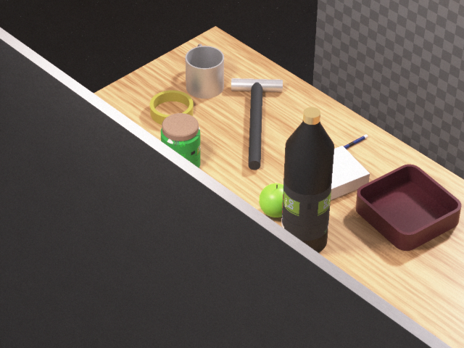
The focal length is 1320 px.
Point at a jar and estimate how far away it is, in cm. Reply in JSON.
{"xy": [183, 136], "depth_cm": 256.2}
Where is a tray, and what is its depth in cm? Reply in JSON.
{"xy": [407, 206], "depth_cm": 256.8}
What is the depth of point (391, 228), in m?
2.475
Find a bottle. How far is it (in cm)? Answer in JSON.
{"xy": [308, 181], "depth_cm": 234.5}
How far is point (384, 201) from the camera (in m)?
2.580
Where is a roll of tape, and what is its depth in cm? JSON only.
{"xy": [170, 98], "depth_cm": 280.6}
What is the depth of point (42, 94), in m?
2.296
